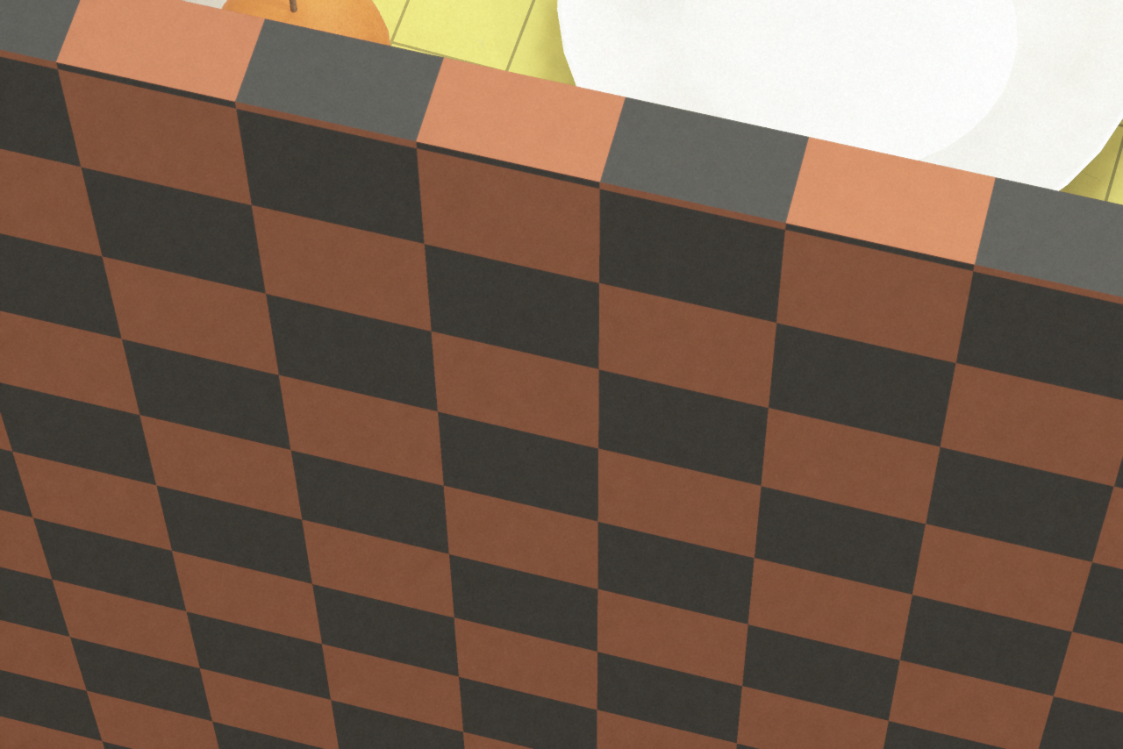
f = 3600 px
Q1. What's the camera depth reading for the point at x=344, y=17? Tell me briefly.
A1. Roughly 1.28 m from the viewpoint.

Q2. distance camera the point at x=803, y=114
Tell me briefly.
A2. 1.33 m.

Q3. Give me the direct distance from the point at x=675, y=69 to the point at x=803, y=114. Tell me briefly.
A3. approx 0.05 m

Q4. For this image, determine the depth of the point at x=675, y=69. Tell me briefly.
A4. 1.33 m or so.

Q5. Could you check which is nearer to the camera, the point at x=570, y=674 or the point at x=1085, y=43? Tell me briefly.
A5. That would be the point at x=570, y=674.

